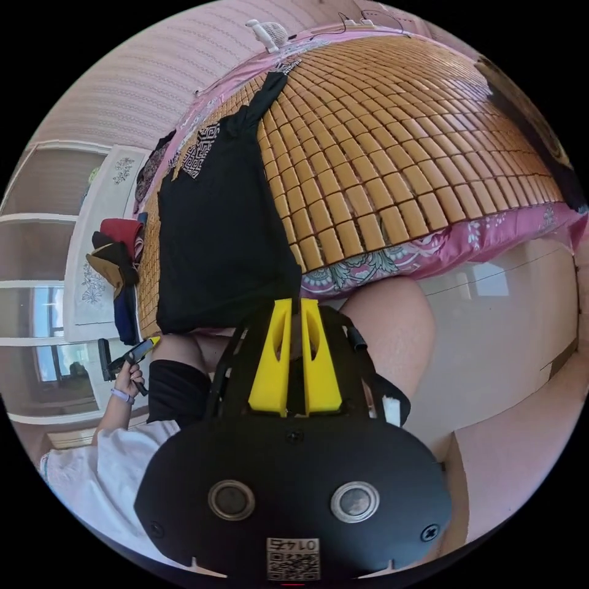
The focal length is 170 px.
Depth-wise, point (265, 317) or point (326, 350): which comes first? Point (326, 350)
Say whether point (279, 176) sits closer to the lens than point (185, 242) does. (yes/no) Yes
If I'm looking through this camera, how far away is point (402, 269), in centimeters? 18.1 centimetres
